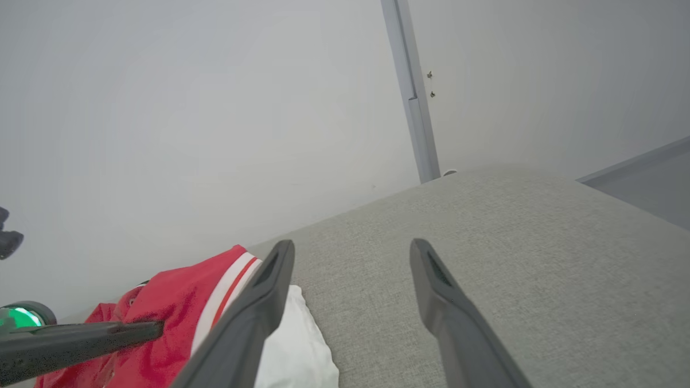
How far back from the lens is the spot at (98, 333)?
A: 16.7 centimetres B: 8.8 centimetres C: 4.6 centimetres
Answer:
A: 16.7 centimetres
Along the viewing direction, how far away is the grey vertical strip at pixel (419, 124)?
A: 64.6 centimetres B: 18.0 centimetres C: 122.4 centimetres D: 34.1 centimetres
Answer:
A: 64.6 centimetres
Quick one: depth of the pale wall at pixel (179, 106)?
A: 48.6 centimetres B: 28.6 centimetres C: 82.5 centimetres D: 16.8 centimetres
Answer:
A: 48.6 centimetres
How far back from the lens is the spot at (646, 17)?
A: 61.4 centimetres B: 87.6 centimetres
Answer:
A: 61.4 centimetres
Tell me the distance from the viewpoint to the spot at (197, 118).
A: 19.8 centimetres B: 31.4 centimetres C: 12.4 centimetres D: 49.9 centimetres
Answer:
D: 49.9 centimetres
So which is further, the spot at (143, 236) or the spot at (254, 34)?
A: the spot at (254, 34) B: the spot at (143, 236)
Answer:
B: the spot at (143, 236)
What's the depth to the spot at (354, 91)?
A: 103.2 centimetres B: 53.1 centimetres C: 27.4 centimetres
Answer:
B: 53.1 centimetres
